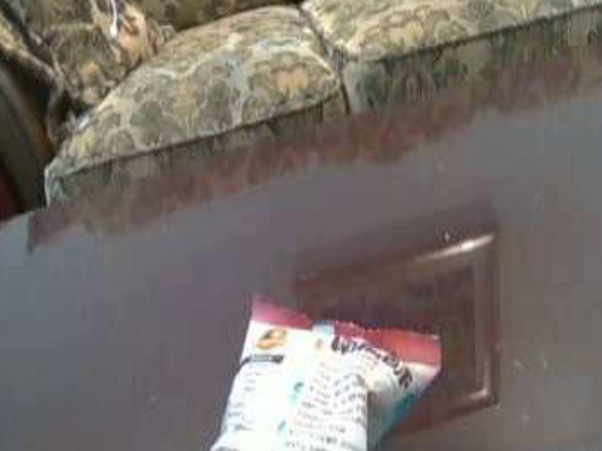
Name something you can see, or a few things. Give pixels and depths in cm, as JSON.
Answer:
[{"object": "red-and-white wrapper", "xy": [314, 427], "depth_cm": 19.2}]

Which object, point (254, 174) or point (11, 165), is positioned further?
point (11, 165)

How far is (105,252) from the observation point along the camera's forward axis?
18.07 inches

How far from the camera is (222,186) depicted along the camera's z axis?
20.21 inches

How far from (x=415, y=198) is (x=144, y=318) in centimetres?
21.1

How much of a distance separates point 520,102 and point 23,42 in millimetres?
870

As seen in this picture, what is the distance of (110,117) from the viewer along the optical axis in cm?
97.1

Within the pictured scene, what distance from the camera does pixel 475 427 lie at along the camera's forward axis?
0.814 ft

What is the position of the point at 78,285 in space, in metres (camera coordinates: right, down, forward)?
(-0.176, 0.035, 0.425)

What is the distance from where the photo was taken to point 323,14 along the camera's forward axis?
1.243 metres

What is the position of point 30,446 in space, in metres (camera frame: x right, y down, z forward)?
(-0.152, 0.092, 0.292)

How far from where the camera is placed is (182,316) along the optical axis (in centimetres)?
36.0

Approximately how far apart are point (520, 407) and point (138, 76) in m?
0.981

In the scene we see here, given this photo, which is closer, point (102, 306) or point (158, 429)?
point (158, 429)

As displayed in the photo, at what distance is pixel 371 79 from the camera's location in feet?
3.119

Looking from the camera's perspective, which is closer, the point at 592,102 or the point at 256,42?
the point at 592,102

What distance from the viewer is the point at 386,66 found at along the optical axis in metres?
0.948

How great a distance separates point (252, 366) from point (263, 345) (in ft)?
0.034
